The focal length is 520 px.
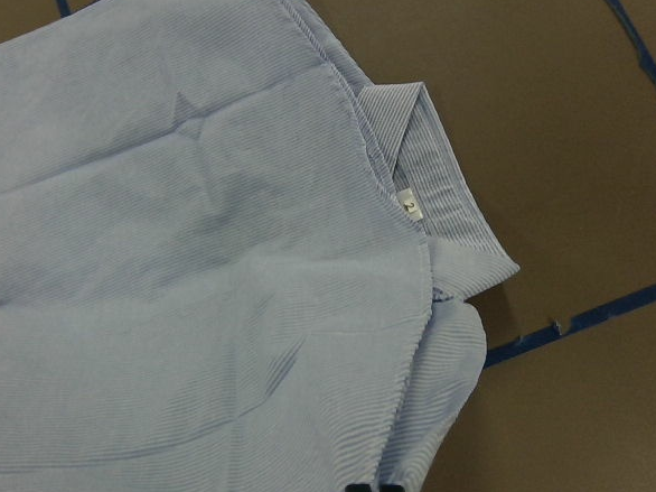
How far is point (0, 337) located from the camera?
1.228 ft

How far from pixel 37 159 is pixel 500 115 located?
34.6cm

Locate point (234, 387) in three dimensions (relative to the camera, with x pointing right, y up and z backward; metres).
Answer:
(-0.055, -0.083, -0.306)

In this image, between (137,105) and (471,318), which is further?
(137,105)

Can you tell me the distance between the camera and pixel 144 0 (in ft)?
1.285

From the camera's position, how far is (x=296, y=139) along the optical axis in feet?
1.146

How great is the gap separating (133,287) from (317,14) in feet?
0.793

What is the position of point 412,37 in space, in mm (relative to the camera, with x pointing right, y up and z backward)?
(62, 153, -378)

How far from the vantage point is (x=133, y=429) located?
317mm

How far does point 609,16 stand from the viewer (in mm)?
351

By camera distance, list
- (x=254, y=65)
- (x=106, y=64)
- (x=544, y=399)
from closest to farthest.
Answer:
(x=544, y=399)
(x=254, y=65)
(x=106, y=64)

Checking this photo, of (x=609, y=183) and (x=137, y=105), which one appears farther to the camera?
(x=137, y=105)

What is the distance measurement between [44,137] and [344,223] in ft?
0.815

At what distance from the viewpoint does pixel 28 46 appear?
42.1 cm

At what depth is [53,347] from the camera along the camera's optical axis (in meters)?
0.360

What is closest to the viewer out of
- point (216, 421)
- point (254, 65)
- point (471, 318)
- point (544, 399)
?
point (471, 318)

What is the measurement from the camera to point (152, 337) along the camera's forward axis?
0.345m

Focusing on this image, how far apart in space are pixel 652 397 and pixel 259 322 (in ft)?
0.811

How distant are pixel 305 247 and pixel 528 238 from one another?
0.493 ft

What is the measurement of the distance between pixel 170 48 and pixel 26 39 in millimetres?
145

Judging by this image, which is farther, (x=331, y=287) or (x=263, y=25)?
(x=263, y=25)

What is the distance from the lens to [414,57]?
37.5 centimetres

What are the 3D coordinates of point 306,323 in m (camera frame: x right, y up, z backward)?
(-0.012, -0.044, -0.294)
